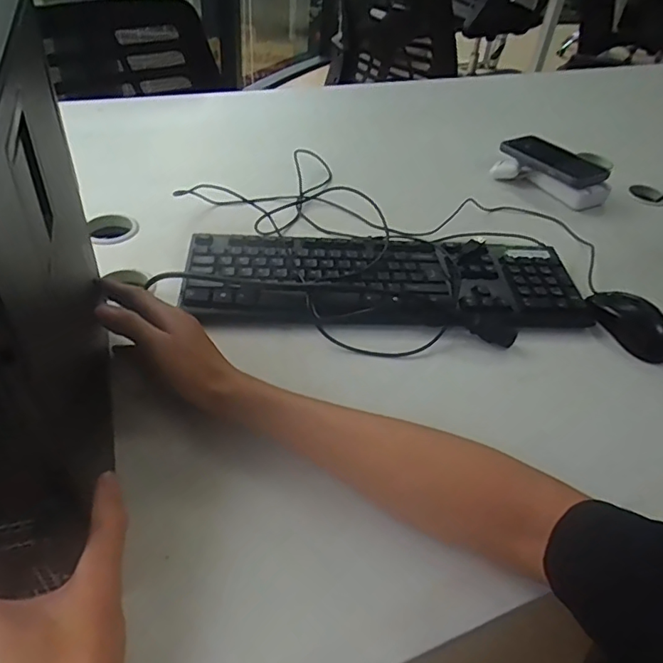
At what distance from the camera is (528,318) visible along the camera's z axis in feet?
1.911

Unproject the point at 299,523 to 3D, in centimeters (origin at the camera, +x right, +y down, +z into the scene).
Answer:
(-2.3, 14.0, 39.5)

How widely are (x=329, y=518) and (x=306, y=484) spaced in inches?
1.18

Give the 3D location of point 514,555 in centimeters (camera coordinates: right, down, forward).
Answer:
(12.1, 14.8, 35.7)

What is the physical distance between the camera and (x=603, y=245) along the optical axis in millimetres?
811

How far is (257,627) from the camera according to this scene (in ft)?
1.182

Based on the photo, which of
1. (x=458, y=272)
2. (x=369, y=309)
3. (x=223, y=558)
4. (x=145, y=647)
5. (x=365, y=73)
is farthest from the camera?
(x=365, y=73)

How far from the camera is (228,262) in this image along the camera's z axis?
597 mm

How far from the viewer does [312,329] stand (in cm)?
55.1

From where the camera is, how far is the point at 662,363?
55.9 centimetres

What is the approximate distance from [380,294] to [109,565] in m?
0.369

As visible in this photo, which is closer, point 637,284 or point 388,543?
point 388,543

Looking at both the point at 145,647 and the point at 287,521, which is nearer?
the point at 145,647

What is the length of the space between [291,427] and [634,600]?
297 millimetres

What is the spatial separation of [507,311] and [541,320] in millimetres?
43

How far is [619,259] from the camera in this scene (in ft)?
2.710

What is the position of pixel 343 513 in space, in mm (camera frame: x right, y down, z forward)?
(9, 134, 400)

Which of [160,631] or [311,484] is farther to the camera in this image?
[311,484]

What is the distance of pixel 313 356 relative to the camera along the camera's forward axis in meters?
0.554

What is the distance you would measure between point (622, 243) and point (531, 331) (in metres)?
0.343

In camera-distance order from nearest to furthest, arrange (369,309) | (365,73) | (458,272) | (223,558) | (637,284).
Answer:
(223,558)
(369,309)
(458,272)
(637,284)
(365,73)

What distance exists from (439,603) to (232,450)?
0.620 feet

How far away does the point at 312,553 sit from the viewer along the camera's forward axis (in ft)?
1.261
